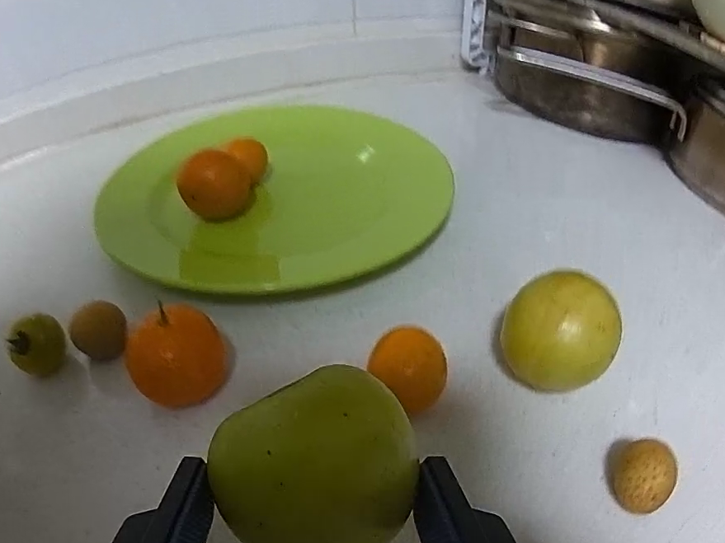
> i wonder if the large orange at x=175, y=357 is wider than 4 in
nope
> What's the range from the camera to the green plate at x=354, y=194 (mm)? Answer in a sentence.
The range from the camera to the green plate at x=354, y=194 is 303 mm.
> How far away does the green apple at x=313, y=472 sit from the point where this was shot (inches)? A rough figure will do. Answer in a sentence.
The green apple at x=313, y=472 lies at roughly 4 in from the camera.
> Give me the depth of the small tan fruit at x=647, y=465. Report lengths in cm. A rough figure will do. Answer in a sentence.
Along the camera's viewing axis, the small tan fruit at x=647, y=465 is 15 cm out.
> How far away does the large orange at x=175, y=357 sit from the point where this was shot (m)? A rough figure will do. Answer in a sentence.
Seen from the camera, the large orange at x=175, y=357 lies at a depth of 0.19 m.
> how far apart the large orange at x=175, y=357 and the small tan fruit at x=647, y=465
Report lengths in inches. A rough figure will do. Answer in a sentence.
The vector from the large orange at x=175, y=357 to the small tan fruit at x=647, y=465 has a length of 7 in.
